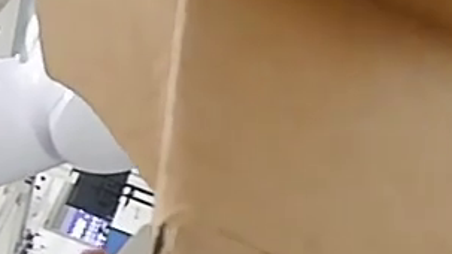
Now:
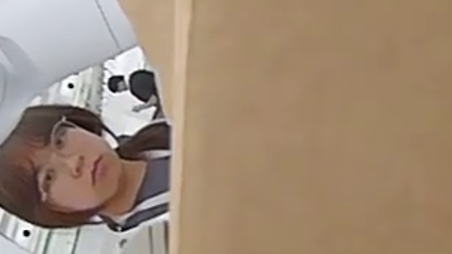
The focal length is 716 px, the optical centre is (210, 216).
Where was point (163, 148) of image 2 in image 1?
out of view
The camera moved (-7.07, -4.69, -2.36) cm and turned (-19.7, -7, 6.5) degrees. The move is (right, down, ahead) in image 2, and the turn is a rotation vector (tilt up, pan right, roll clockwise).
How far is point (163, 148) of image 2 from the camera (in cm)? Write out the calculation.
In image 1: out of view, so can't triangulate
Estimated depth ≈ 112.3 cm
